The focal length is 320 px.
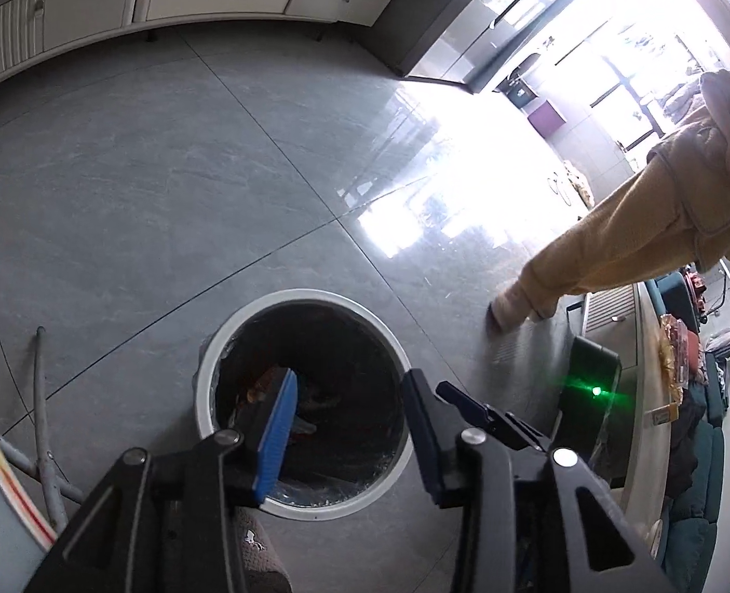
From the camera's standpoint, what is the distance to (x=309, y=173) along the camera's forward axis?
78.1 cm

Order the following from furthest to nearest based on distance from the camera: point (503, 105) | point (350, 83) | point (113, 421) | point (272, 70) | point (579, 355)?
point (503, 105)
point (350, 83)
point (272, 70)
point (113, 421)
point (579, 355)

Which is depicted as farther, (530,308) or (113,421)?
(530,308)

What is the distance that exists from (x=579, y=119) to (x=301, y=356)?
12.423ft

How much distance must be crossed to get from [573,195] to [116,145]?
3.219m

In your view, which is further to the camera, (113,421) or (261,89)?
(261,89)

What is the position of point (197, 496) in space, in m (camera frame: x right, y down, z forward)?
(-0.038, 0.047, 0.055)

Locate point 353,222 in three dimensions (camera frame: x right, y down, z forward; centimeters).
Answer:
(-2.9, -18.7, 79.3)

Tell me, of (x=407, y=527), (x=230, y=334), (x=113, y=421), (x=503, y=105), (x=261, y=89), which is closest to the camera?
(x=230, y=334)

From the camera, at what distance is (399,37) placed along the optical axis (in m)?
1.199

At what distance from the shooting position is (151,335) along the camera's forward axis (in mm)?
454

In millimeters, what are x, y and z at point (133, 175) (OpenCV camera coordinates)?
(-500, -263, 519)

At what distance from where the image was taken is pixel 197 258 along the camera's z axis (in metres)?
0.549

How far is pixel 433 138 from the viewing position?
1.239 meters

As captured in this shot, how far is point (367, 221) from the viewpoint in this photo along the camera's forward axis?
2.697 feet

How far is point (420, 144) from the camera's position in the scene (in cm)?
115.3

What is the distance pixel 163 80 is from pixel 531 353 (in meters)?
1.512

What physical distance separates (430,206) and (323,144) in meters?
0.397

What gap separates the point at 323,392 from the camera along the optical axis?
50.7 centimetres

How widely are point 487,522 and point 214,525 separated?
0.058 meters

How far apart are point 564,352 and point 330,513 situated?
129.1 cm

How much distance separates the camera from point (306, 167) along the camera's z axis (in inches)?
30.90

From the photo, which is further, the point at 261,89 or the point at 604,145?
the point at 604,145
